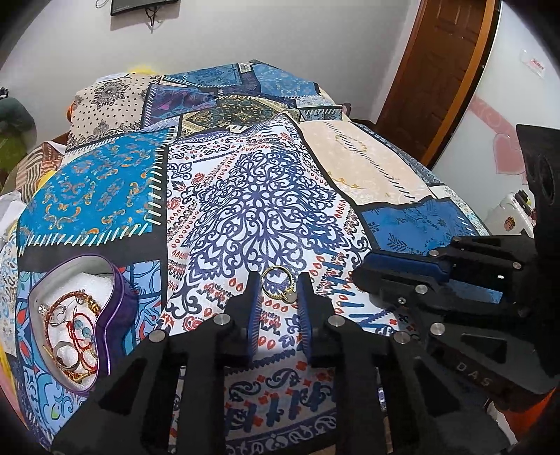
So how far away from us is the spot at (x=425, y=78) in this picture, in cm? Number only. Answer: 117.2
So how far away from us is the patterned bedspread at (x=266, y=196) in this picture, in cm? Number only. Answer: 15.3
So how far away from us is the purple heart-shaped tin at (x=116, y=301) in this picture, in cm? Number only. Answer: 9.9
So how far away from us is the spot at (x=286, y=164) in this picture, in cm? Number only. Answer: 18.0
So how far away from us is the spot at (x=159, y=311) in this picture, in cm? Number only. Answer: 12.5
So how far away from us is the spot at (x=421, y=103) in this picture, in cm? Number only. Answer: 129.5
